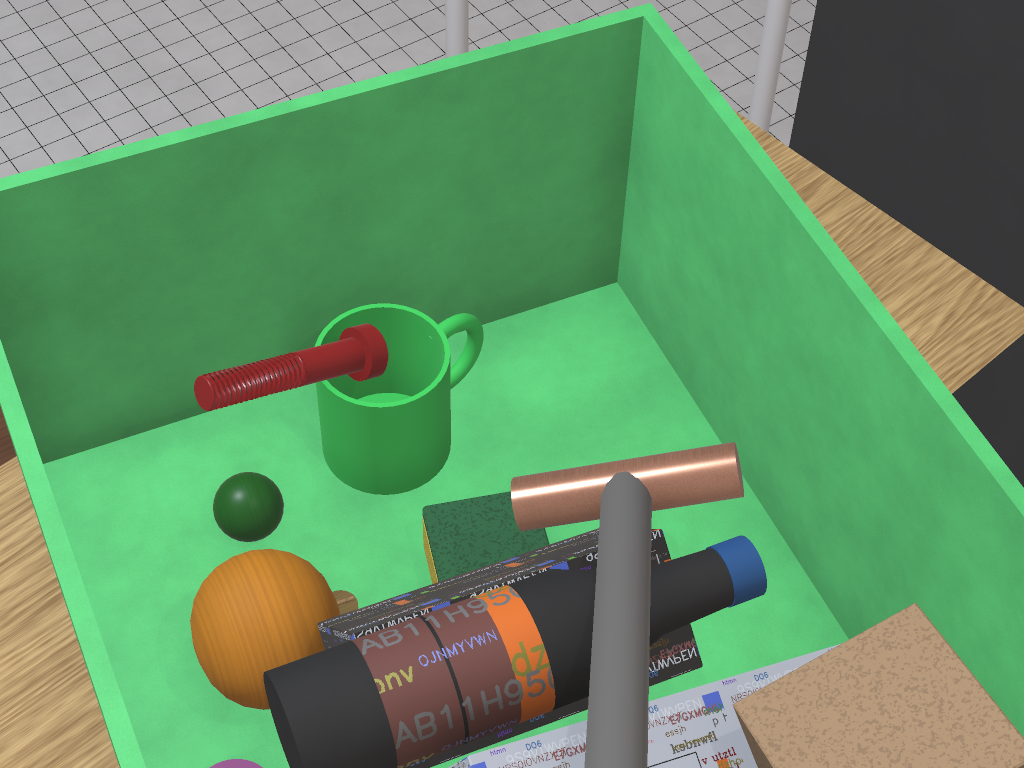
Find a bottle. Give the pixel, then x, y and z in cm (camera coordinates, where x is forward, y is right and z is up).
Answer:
[479, 662], at (75.7, -1.4, -12.0)

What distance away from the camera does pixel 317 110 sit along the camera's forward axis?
0.922 meters

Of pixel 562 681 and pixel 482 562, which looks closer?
pixel 562 681

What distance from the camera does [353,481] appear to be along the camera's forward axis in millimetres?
1024

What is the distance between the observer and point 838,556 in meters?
0.950

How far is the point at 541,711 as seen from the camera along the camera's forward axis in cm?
77.8

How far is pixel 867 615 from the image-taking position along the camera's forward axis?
36.96 inches

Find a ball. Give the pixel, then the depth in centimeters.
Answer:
[248,506], 97.5 centimeters

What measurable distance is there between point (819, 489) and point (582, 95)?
26.0 cm

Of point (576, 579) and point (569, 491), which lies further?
point (569, 491)

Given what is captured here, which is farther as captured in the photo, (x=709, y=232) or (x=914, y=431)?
(x=709, y=232)

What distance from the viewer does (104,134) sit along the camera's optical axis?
88.90 inches

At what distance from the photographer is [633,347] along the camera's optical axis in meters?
1.103

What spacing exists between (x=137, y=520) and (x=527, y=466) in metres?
0.230

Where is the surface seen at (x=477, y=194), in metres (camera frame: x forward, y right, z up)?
(1.021, -0.020, 0.111)

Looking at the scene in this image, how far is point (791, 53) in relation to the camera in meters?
2.390

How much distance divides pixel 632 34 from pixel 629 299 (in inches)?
8.09

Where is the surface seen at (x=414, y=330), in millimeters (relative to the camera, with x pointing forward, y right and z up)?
(1019, -57, 31)

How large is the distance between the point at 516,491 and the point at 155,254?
0.251 metres
